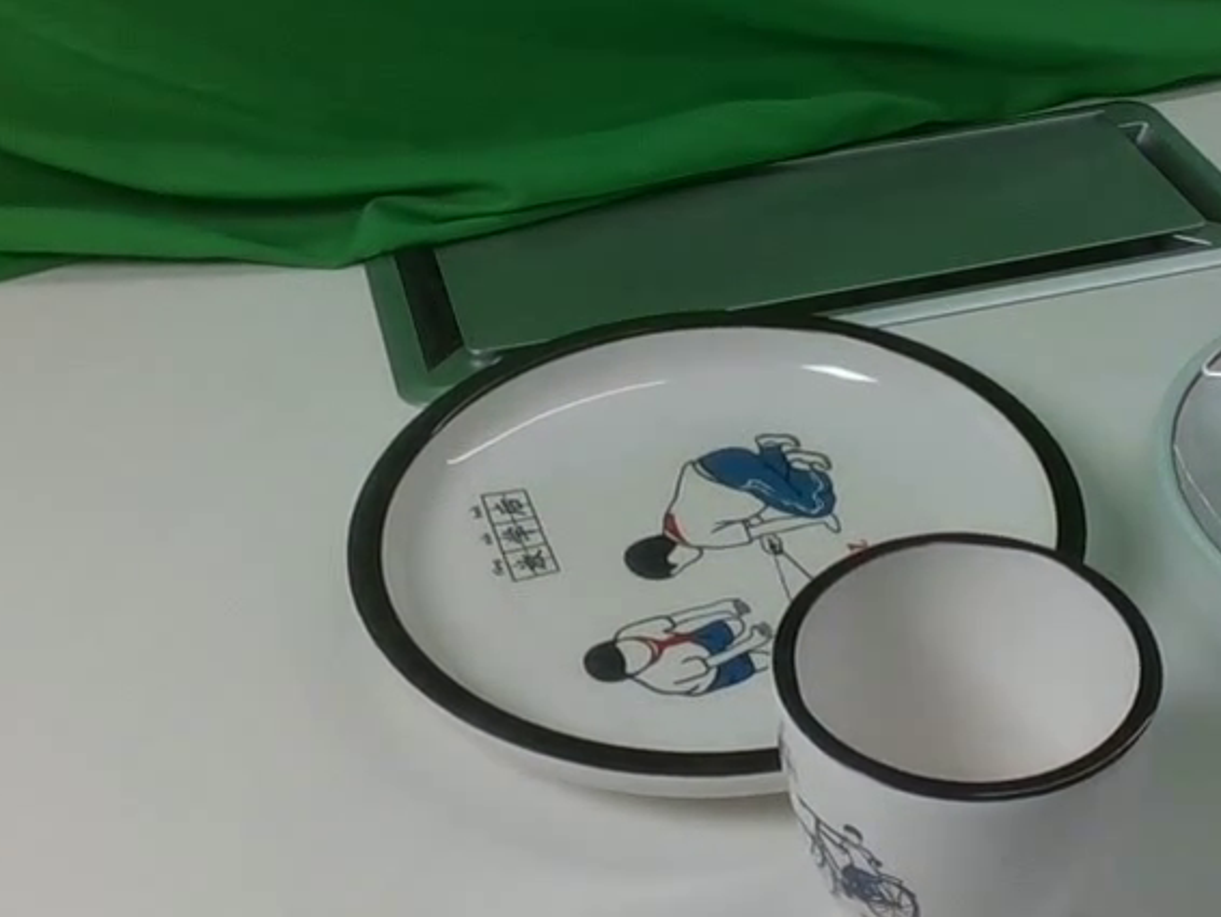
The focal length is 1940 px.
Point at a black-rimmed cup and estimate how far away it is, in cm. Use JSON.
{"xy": [963, 646], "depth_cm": 41.8}
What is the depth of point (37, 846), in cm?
44.4
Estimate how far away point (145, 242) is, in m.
0.641
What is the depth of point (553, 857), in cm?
44.2
